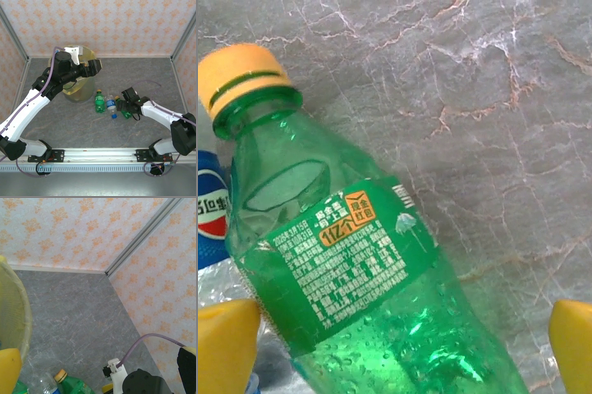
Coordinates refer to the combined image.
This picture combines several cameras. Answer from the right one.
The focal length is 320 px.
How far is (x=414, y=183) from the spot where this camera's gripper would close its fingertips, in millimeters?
61

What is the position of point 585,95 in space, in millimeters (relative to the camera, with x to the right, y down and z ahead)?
(78, -41, 127)

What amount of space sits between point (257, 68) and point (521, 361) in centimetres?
15.2

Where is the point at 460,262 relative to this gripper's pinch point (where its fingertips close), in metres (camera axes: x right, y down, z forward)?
(0.025, -0.007, 0.043)

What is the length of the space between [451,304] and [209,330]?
61mm

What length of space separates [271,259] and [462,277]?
8.2 centimetres

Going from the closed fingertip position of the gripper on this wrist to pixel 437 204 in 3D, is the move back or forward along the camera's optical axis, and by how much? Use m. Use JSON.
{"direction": "forward", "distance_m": 0.044}

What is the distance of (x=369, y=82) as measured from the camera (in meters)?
0.140

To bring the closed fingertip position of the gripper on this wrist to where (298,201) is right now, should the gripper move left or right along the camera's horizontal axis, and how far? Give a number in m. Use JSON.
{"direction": "left", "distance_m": 0.029}

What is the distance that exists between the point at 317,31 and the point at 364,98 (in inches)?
1.49

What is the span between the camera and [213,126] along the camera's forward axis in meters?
0.106

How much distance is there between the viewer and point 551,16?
0.129 meters

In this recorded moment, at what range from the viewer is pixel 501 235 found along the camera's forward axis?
0.439 ft

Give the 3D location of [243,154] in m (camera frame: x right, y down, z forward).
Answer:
(-0.046, -0.013, 0.099)

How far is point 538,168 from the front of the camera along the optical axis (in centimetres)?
13.1

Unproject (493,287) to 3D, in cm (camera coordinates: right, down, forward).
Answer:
(4.2, 3.8, 13.5)

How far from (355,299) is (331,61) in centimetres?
10.6

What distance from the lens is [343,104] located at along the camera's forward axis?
142 millimetres

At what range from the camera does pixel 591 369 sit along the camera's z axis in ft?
0.241

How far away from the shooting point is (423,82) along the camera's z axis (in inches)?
5.39

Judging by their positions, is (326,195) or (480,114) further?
(480,114)

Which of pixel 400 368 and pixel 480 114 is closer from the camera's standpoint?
pixel 400 368

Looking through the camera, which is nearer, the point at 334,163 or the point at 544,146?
the point at 334,163

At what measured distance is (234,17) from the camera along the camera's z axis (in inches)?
5.87
